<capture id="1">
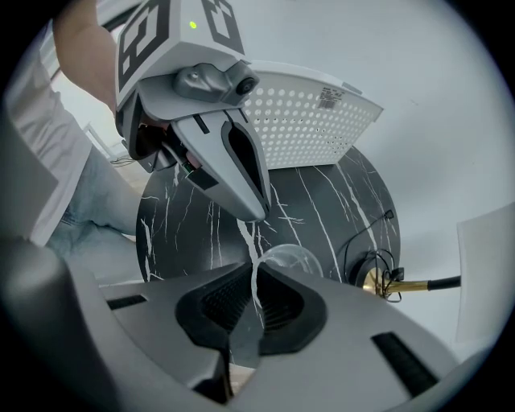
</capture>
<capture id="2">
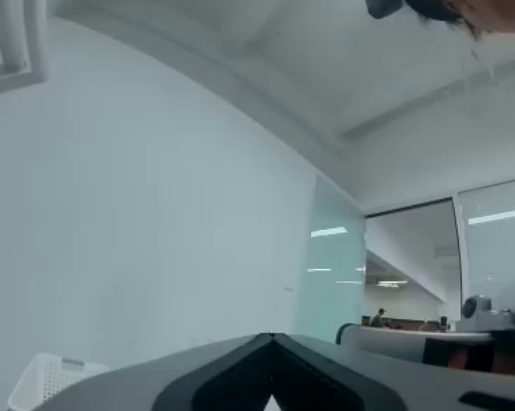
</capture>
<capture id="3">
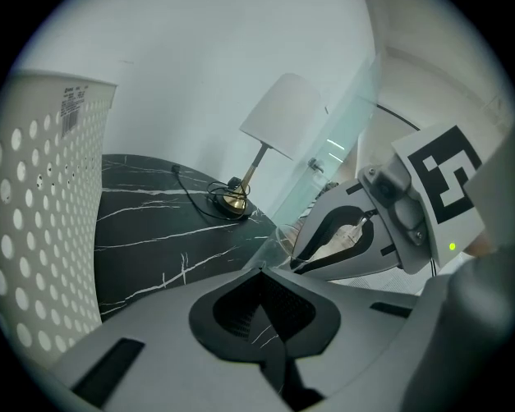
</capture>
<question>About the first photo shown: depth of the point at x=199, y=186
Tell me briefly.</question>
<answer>Roughly 83 mm from the viewpoint.</answer>
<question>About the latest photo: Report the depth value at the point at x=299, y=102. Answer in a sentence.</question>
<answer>The point at x=299, y=102 sits about 208 mm away.</answer>
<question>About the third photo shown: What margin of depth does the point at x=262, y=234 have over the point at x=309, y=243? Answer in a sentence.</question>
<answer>That's about 236 mm.</answer>
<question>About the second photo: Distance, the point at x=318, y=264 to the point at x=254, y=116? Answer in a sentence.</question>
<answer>My estimate is 1330 mm.</answer>
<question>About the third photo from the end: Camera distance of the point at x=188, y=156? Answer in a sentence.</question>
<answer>I'd say 71 mm.</answer>
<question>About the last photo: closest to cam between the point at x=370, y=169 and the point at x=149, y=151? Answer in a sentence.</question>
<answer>The point at x=370, y=169 is closer to the camera.</answer>
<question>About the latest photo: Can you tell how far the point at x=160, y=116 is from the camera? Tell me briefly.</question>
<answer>298 mm from the camera.</answer>
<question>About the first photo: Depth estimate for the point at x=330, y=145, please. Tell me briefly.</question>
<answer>Around 252 mm.</answer>
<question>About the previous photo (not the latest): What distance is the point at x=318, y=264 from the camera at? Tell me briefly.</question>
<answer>Roughly 1487 mm.</answer>
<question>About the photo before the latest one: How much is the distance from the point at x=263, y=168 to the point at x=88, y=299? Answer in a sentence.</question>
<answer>I get 1252 mm.</answer>
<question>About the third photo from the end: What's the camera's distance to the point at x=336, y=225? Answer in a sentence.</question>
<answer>It's roughly 253 mm from the lens.</answer>
